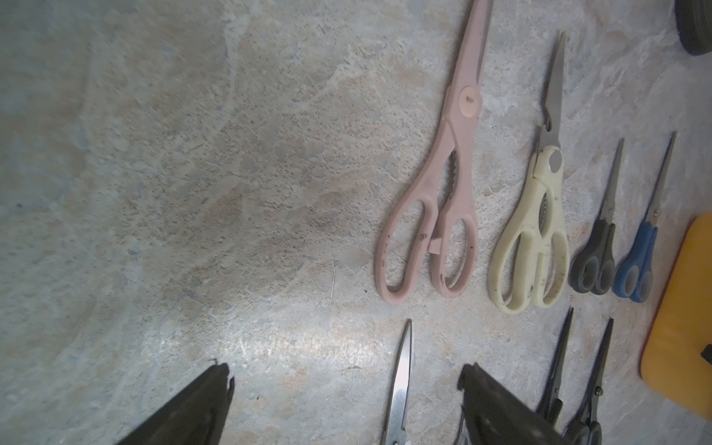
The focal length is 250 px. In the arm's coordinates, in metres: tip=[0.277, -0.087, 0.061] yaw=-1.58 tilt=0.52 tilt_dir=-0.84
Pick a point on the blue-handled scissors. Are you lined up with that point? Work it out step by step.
Blue-handled scissors: at (634, 275)
Going straight down, the gripper lands at: (312, 317)
Gap right in the image ≈ 0.337 m
Gap up in the image ≈ -0.013 m (measured parallel to the ground, though from here the point appears above the landing spot)
Image right, in the arm's axes = (cos(yaw), sin(yaw)) = (cos(-1.58), sin(-1.58)) = (-0.009, -1.000)
Image up, in the arm's axes = (-sin(yaw), cos(yaw)) = (1.000, -0.009)
Move = gap right × image right + gap up × image up = 0.337 × (-0.009, -1.000) + (-0.013) × (1.000, -0.009) = (-0.016, -0.337) m
Target = tip + move = (0.277, -0.087) + (-0.016, -0.337) = (0.261, -0.424) m
Distance to move = √((-0.016)² + (-0.337)²) = 0.337 m
Lined up (within 0.02 m)? 0.337 ≥ 0.02, so no
